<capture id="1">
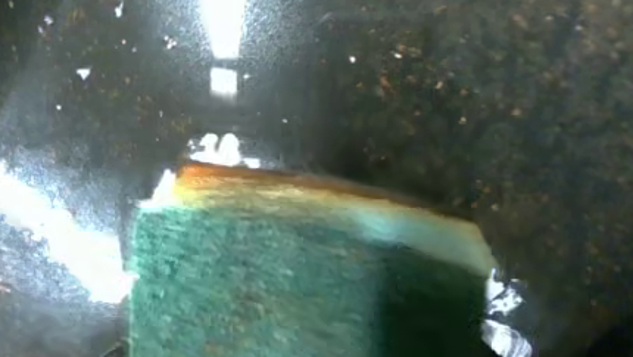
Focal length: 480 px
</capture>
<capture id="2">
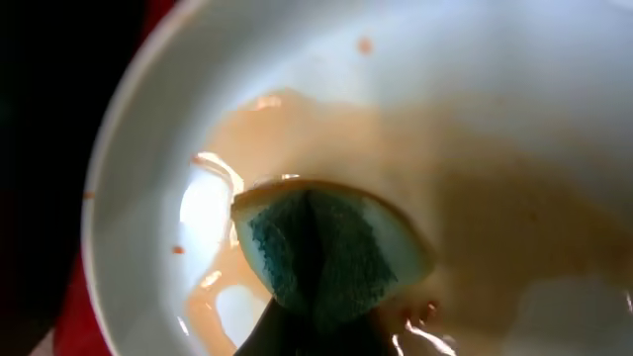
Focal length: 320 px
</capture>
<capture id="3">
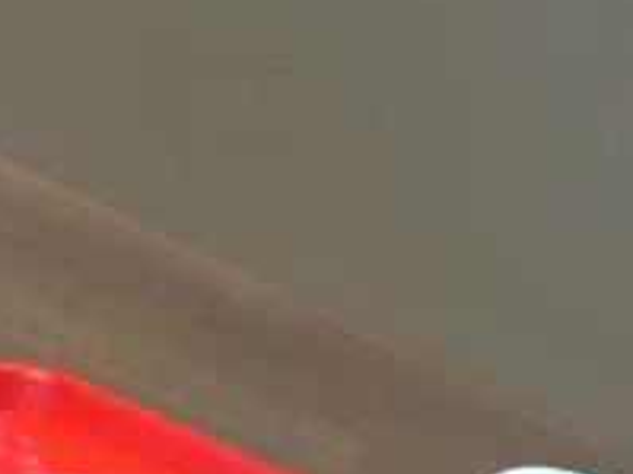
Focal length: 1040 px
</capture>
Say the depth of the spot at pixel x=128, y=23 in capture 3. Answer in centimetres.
58.0 centimeters
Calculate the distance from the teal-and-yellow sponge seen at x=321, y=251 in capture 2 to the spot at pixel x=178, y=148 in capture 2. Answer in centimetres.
5.0 centimeters
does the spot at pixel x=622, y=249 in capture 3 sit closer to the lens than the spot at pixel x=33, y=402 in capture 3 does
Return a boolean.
false
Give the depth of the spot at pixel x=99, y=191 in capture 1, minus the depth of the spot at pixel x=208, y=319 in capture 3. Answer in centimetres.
-46.0 centimeters
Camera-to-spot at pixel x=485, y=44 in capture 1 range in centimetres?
9.0 centimeters
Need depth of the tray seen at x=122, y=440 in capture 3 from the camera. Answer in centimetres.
41.5 centimeters
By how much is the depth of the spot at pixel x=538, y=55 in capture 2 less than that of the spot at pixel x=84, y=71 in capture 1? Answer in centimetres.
2.4 centimeters
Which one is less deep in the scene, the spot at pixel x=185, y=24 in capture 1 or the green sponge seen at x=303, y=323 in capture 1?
the green sponge seen at x=303, y=323 in capture 1
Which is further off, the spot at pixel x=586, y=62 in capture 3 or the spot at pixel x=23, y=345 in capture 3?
the spot at pixel x=586, y=62 in capture 3
